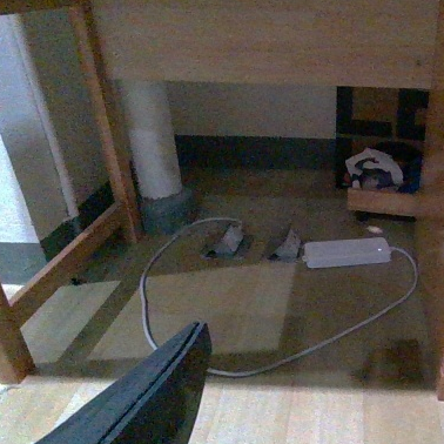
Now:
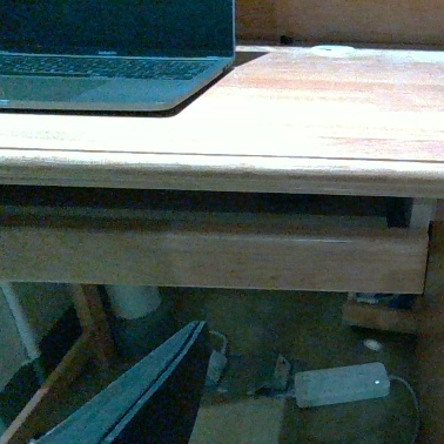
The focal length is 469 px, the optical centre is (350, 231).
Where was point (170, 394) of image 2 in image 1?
on the gripper
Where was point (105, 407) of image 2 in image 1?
on the gripper
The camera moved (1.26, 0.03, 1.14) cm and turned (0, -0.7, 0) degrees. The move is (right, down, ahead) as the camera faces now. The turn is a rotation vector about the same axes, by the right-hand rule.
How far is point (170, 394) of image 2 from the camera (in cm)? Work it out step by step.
Same point in image 1: it moves with the camera, so can't triangulate
Depth ≈ 8.3 cm
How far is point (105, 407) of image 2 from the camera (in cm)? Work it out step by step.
Same point in image 1: it moves with the camera, so can't triangulate
Depth ≈ 7.0 cm
